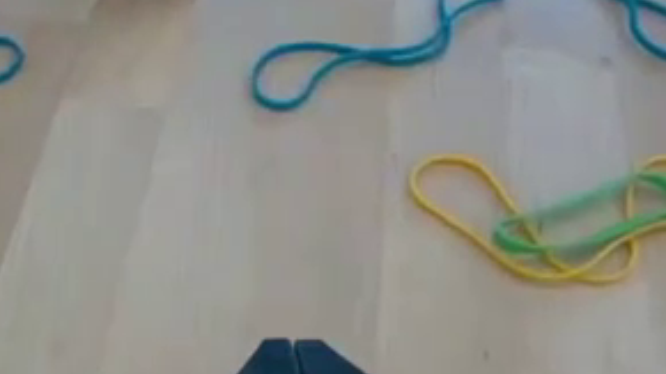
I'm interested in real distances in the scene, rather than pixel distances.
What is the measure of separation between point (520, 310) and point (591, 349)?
26 millimetres

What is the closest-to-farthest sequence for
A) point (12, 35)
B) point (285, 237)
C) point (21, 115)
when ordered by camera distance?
point (285, 237) < point (21, 115) < point (12, 35)

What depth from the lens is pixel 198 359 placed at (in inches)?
9.87

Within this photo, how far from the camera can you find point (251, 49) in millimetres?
343

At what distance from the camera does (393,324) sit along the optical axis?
26.7cm

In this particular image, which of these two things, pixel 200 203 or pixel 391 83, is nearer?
pixel 200 203

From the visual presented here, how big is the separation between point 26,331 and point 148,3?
0.581 ft

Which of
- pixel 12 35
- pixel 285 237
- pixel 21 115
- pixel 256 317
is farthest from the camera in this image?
pixel 12 35

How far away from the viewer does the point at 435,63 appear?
1.139ft

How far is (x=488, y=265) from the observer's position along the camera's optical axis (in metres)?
0.287

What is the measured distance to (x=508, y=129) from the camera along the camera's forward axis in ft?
1.074

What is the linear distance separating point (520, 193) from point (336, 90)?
0.286 feet

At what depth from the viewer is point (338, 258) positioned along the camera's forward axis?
281 mm

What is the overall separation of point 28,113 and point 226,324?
0.133 metres

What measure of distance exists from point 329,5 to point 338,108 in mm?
65

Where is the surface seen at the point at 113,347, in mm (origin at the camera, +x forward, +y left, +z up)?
(249, 77, -56)

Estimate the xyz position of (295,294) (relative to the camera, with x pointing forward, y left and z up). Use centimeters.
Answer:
(27.0, 1.4, -3.9)

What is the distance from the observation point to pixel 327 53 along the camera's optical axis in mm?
345

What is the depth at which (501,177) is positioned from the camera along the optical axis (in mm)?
311

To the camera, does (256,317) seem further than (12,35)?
No

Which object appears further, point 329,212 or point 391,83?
point 391,83

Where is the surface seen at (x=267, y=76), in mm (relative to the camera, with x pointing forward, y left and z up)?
(333, 30, 48)

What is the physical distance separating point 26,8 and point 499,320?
0.839 feet
